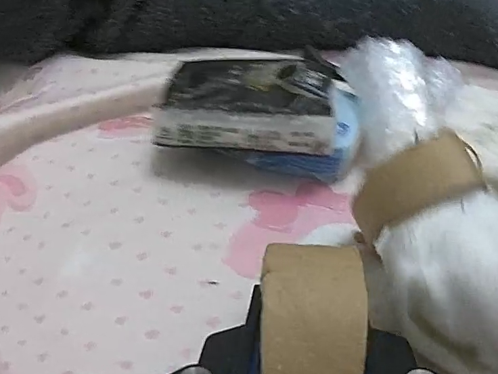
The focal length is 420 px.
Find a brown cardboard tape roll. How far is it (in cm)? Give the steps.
Pixel: (314, 315)
Edges: (260, 353), (365, 356)
Apparent size = √((365 − 260)² + (356 − 353)²) = 105 px
Real size ≈ 2.1 cm
Depth = focal length × real size / apparent size = 420 × 2.1 / 105 = 8.4 cm
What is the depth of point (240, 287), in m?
0.138
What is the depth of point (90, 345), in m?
0.120
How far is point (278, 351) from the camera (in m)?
0.080
